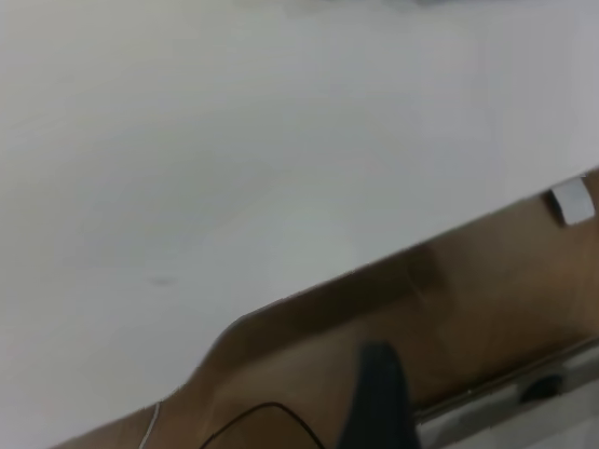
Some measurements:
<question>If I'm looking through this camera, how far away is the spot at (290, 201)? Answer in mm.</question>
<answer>401 millimetres.</answer>
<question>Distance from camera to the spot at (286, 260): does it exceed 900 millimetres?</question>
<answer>No</answer>
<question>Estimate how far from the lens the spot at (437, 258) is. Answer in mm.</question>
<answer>The depth is 1091 millimetres.</answer>
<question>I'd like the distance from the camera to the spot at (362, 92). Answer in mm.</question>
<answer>About 414 millimetres.</answer>
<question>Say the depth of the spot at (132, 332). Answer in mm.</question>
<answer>Its depth is about 388 millimetres.</answer>
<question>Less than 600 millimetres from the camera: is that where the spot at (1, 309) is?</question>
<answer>Yes</answer>
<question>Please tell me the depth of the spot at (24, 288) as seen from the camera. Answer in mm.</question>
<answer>It's roughly 402 millimetres from the lens.</answer>
